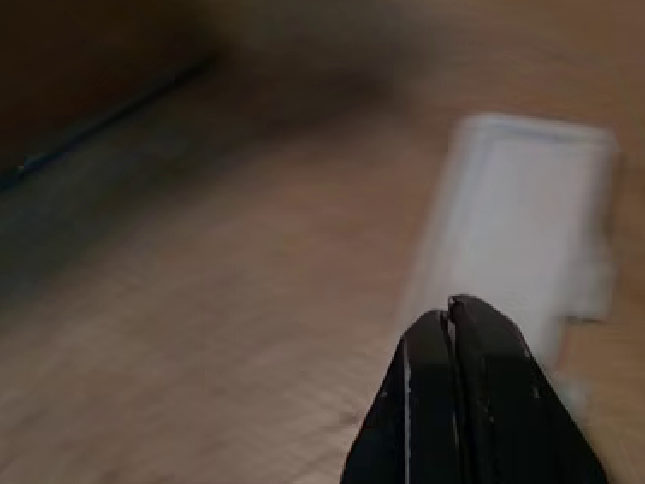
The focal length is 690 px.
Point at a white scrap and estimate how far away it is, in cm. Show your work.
Position in the image: (522, 218)
Endpoints: (430, 211), (611, 257)
Size in pixels = √((611 - 430)² + (257 - 211)²) = 187 px
Physical size ≈ 3.2 cm
Distance = focal length × physical size / size in pixels = 690 × 3.2 / 187 = 11.8 cm
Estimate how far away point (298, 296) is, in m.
0.124
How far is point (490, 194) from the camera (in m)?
0.124
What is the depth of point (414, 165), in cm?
12.9
